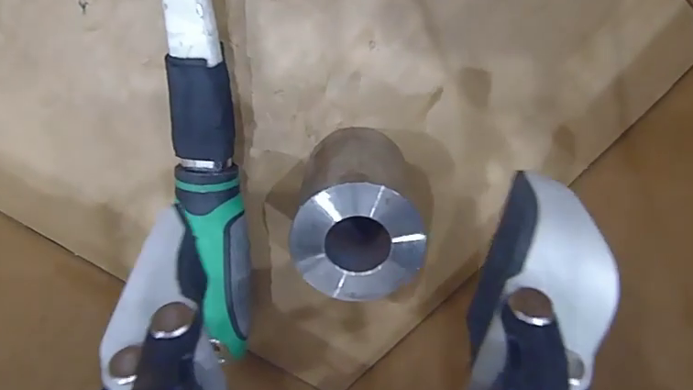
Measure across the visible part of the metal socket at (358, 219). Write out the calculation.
Physical size ≈ 5.8 cm
Opposite edges: (358, 128), (358, 300)
Apparent size = 300 − 128 = 172 px
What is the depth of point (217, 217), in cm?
15.4
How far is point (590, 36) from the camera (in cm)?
15.3
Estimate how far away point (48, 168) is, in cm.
16.4
